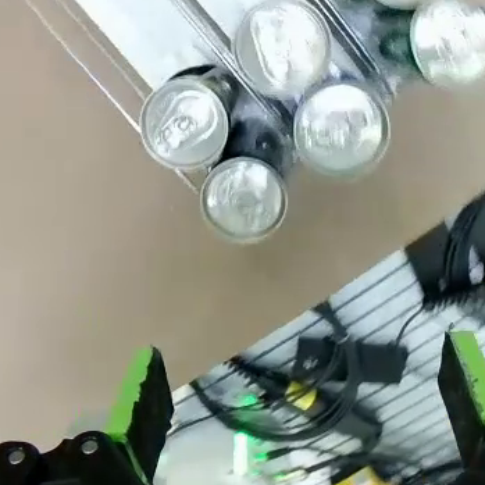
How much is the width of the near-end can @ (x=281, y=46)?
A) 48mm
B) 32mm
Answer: A
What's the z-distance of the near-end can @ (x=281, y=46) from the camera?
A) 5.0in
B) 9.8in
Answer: B
